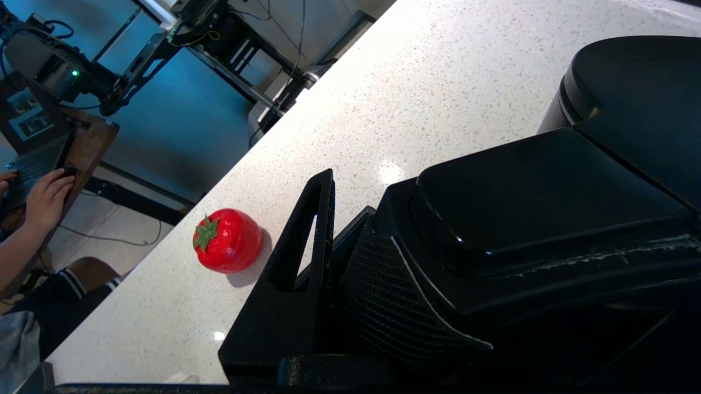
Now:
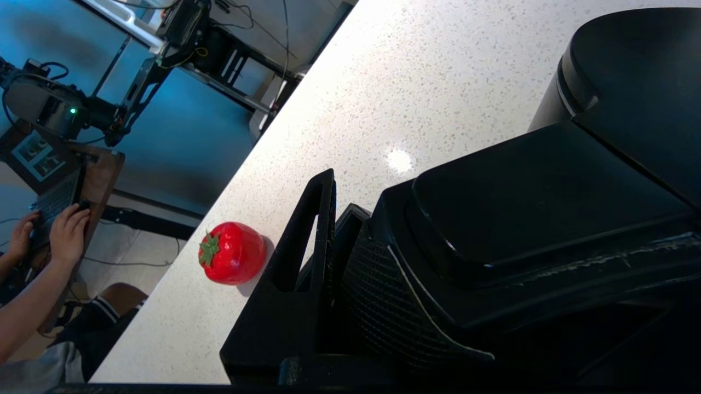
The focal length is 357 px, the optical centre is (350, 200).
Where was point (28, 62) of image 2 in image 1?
[32, 17]
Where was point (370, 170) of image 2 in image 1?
[381, 177]
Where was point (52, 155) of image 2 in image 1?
[41, 115]
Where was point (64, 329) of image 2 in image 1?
[24, 298]
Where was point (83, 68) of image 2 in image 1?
[88, 32]
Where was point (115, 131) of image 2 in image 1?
[113, 101]
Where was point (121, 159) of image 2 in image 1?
[115, 130]
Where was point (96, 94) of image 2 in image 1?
[97, 60]
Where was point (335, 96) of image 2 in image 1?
[353, 99]
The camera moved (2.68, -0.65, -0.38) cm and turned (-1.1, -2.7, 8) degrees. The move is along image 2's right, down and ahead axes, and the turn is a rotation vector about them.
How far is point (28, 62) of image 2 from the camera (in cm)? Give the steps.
In image 1: (32, 17)
Lens distortion: small
Without the rotation = (32, 17) rotated by (1.1, 2.7, -8) degrees = (37, 60)
Disparity in x = 37 - 28 = 9 px, too small to triangulate
Estimated depth ≈ 93.4 cm
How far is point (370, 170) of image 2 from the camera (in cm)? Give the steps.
In image 1: (381, 177)
Lens distortion: small
Without the rotation = (381, 177) rotated by (1.1, 2.7, -8) degrees = (394, 165)
Disparity in x = 394 - 370 = 24 px
Pixels from centre = 394 - 350 = 44 px
Depth = (focal length × move right - pixels from centre × move ahead) / disparity = (357 × 2.68 - 44 × (-0.38)) / 24 = (956.76 - (-16.72)) / 24 = 973.48 / 24 = 40.6 cm
